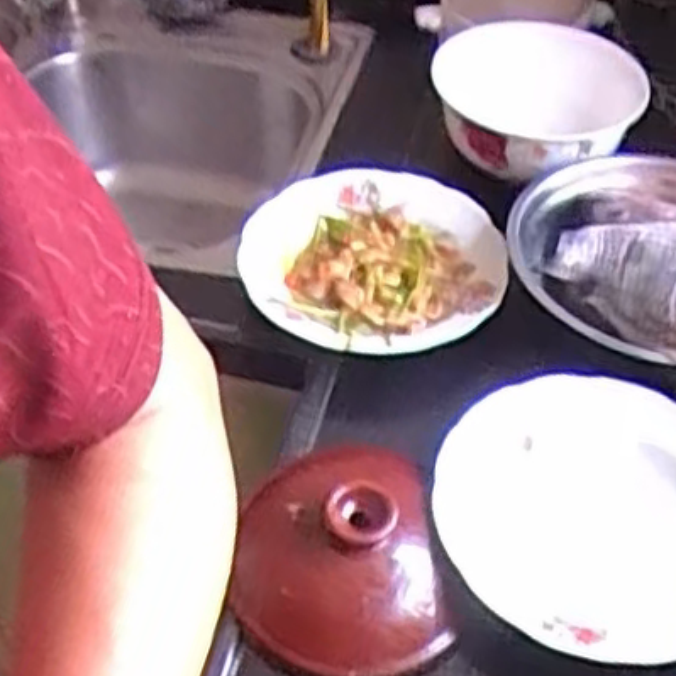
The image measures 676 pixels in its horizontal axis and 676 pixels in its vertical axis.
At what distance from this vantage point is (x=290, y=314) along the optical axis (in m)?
0.77

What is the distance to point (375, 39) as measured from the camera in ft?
3.72

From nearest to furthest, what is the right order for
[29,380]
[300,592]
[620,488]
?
[29,380], [300,592], [620,488]

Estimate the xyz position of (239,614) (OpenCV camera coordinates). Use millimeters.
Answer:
(-56, 158, 621)

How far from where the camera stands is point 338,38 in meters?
1.17

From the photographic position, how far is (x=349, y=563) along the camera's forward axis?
61.5 cm

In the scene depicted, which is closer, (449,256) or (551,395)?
(551,395)

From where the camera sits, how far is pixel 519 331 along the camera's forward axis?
737 mm

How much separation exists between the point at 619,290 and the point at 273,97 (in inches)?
20.45

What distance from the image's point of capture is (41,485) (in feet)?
1.25

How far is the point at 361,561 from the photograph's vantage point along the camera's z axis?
2.022ft

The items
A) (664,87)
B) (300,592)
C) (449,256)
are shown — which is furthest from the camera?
(664,87)

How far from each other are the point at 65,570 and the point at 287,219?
53.0cm

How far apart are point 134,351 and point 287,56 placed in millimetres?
805

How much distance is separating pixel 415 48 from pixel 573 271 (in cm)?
39.3

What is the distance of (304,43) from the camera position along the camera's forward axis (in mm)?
1150

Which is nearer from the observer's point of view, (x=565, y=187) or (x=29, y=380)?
(x=29, y=380)

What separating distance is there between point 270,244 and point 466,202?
0.535 feet

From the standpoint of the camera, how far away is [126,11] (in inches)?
47.17

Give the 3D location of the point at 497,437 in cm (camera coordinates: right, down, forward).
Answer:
(10.6, 6.6, 70.4)

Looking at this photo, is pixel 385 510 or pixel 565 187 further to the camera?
pixel 565 187

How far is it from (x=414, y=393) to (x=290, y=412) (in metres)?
0.12

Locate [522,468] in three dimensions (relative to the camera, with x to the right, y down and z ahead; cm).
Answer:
(12.2, 8.6, 70.0)
